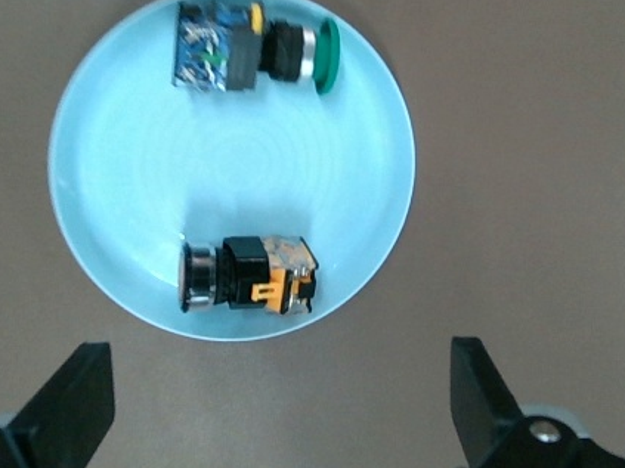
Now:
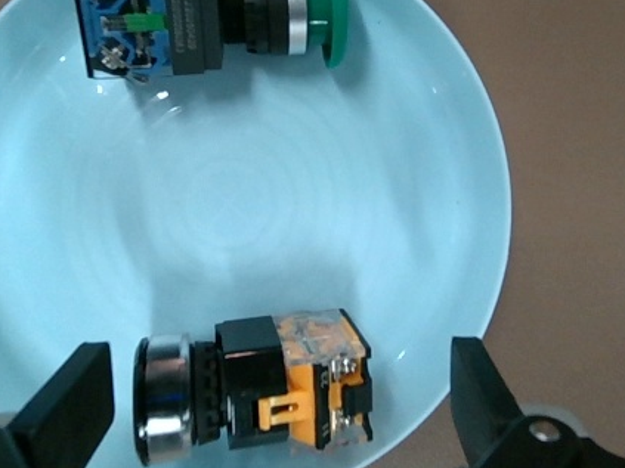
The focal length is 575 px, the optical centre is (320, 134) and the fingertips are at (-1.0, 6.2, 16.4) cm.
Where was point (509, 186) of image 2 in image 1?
[413, 178]
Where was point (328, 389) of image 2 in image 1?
[292, 283]
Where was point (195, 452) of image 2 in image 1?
[213, 308]
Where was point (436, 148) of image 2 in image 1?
[374, 148]
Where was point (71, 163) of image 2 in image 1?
[145, 129]
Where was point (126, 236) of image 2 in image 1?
[174, 177]
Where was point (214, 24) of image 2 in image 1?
[255, 64]
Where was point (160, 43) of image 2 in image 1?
[220, 71]
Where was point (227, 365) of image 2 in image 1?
[237, 264]
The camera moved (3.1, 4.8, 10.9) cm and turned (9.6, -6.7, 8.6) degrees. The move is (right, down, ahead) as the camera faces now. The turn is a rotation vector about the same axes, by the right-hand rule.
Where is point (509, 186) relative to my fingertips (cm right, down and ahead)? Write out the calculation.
In image 1: (413, 178)
Lens distortion: small
Without the rotation = (413, 178) rotated by (-9.6, 6.7, -8.6) degrees = (500, 259)
Disparity in y = 259 - 186 = 73 px
Pixels from centre = 259 - 134 = 125 px
Depth = (focal length * move down - pixels from centre * move ahead) / disparity = (575 * 4.8 - 125 * 10.9) / 73 = (2760 - 1362.5) / 73 = 1397.5 / 73 = 19.1 cm
Right of the camera = (x - centre x) * depth / focal length = (509 - 320) * 19.1 / 575 = 6.3 cm
Down from the camera = (y - centre y) * depth / focal length = (186 - 134) * 19.1 / 575 = 1.7 cm
Offset = (right, down, depth) - fingertips = (6.3, 1.7, 19.1) - (-1.0, 6.2, 16.4) = (7.3, -4.5, 2.7) cm
Is that point where the fingertips would close? no
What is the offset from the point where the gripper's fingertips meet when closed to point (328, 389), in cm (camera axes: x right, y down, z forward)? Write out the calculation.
In image 1: (292, 283)
Lens distortion: small
Without the rotation = (292, 283) rotated by (-9.6, 6.7, -8.6) degrees = (391, 390)
Disparity in x = 391 - 328 = 63 px
Pixels from centre = 391 - 320 = 71 px
Depth = (focal length * move right - pixels from centre * move ahead) / disparity = (575 * 3.1 - 71 * 10.9) / 63 = (1782.5 - 773.9) / 63 = 1008.6 / 63 = 16.0 cm
Right of the camera = (x - centre x) * depth / focal length = (328 - 320) * 16.0 / 575 = 0.2 cm
Down from the camera = (y - centre y) * depth / focal length = (389 - 134) * 16.0 / 575 = 7.1 cm
Offset = (right, down, depth) - fingertips = (0.2, 7.1, 16.0) - (-1.0, 6.2, 16.4) = (1.2, 0.9, -0.4) cm
Is that point where the fingertips would close? yes
